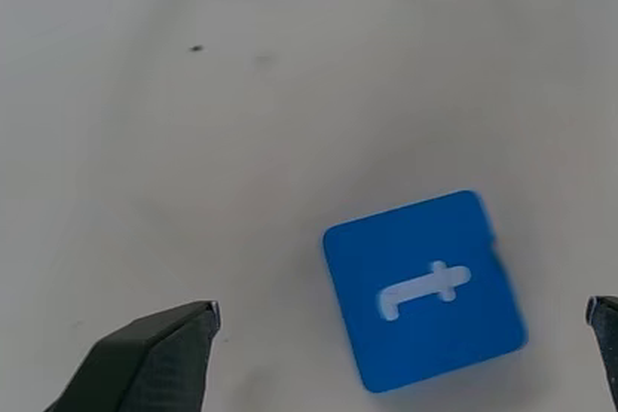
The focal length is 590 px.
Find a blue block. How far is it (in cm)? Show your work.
Pixel: (421, 281)
Edge pixels: (398, 209), (448, 371)
Apparent span = sqrt((448 - 398)^2 + (371 - 209)^2) = 170 px
Physical span: about 3.2 cm
Depth = focal length * physical span / apparent span = 590 * 3.2 / 170 = 11.1 cm
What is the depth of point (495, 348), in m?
0.11
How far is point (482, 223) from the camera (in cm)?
11.3
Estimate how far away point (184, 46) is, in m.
0.15
